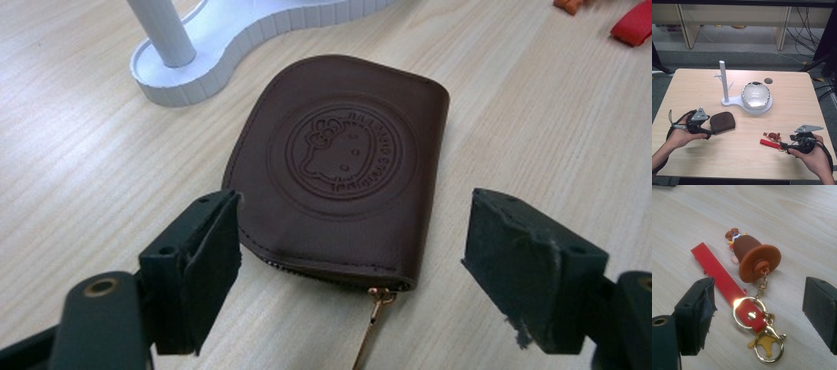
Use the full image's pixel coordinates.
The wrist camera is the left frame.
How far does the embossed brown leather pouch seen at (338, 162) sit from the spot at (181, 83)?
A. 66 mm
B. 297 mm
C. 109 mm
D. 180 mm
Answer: C
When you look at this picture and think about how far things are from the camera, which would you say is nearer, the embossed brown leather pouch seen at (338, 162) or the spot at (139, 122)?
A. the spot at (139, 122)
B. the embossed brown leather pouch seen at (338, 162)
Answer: B
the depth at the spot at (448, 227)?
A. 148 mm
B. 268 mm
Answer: A
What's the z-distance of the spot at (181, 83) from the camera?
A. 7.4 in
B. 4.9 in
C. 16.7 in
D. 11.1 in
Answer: A
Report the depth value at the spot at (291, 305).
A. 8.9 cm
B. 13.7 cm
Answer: B
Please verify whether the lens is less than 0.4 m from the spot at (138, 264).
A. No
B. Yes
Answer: B
